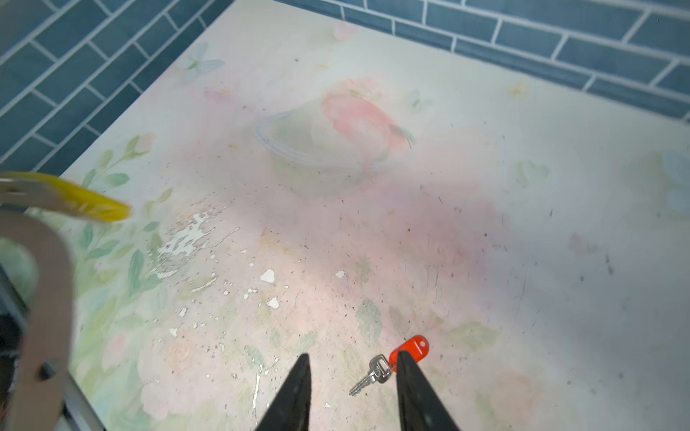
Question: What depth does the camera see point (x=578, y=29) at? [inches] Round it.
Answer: Maybe 13in.

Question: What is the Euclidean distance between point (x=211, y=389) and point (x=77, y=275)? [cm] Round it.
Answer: Around 30cm.

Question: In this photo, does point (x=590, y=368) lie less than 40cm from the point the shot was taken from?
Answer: Yep.

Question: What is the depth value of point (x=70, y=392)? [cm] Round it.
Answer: 32cm from the camera.

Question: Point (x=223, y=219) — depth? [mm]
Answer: About 374mm from the camera.

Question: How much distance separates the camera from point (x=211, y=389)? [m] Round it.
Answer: It's 0.29m away.

